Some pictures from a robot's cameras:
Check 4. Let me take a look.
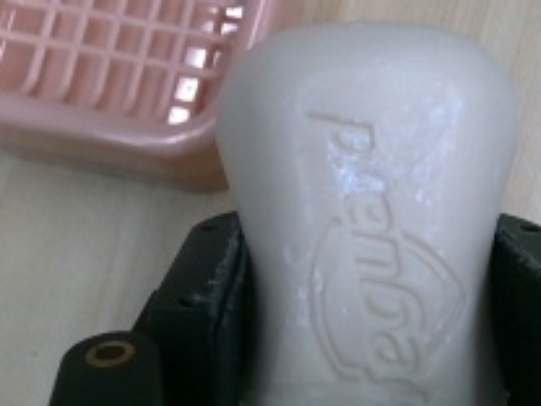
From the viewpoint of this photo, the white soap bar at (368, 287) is 7.0 centimeters away.
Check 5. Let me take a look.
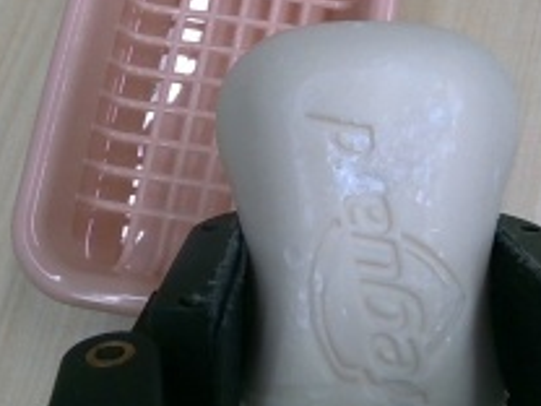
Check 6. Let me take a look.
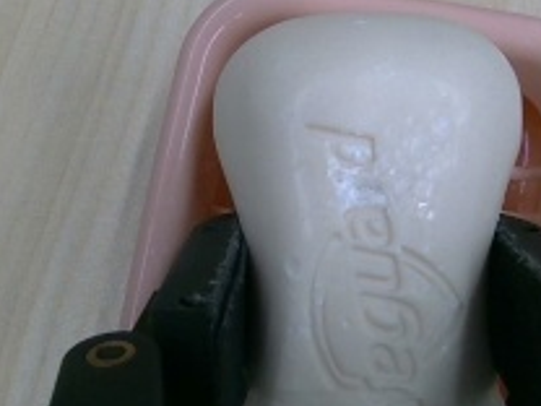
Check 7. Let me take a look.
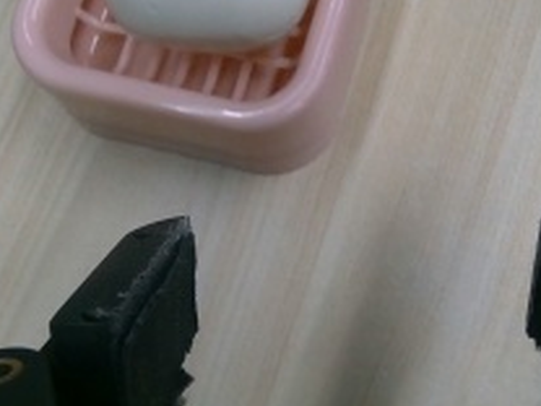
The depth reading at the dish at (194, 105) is 14.1 centimeters.
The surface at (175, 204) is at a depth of 16.9 centimeters.
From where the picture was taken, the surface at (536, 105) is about 16.1 centimeters away.
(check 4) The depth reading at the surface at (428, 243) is 7.2 centimeters.
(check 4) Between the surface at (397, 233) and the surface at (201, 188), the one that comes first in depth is the surface at (397, 233).
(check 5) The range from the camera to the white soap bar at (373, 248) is 7.2 centimeters.
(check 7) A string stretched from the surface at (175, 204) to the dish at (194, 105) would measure 3.8 centimeters.
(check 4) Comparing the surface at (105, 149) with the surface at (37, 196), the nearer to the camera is the surface at (105, 149).
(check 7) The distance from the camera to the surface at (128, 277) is 8.0 centimeters.
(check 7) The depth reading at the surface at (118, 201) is 17.2 centimeters.
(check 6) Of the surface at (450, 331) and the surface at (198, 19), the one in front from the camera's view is the surface at (450, 331).
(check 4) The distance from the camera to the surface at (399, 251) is 7.1 centimeters.
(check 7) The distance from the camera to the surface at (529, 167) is 15.7 centimeters.
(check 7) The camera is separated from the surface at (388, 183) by 16.2 centimeters.
